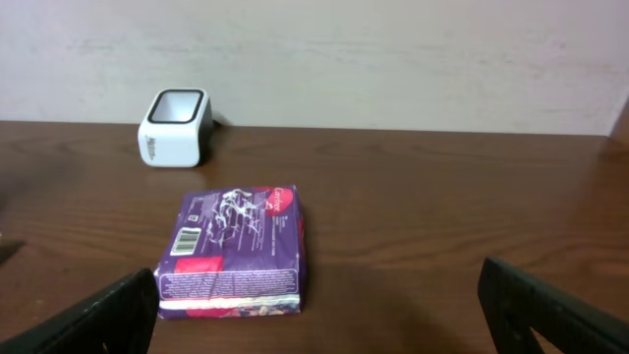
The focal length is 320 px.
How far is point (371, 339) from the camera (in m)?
0.252
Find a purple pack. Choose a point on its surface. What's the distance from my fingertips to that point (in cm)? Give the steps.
Where the fingertips would meet: pixel (311, 292), depth ≈ 9.5 cm
Purple pack: pixel (230, 271), depth ≈ 24.2 cm
Ahead = object depth − fingertip depth = 24.2 − 9.5 = 14.7 cm
Right of the fingertips ≈ -6.2 cm
Down from the fingertips ≈ 3.8 cm
Distance = √(ahead² + right² + down²) = √(14.7² + (-6.2)² + 3.8²) = 16.4 cm
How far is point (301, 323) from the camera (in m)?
0.265
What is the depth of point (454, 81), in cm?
55.3
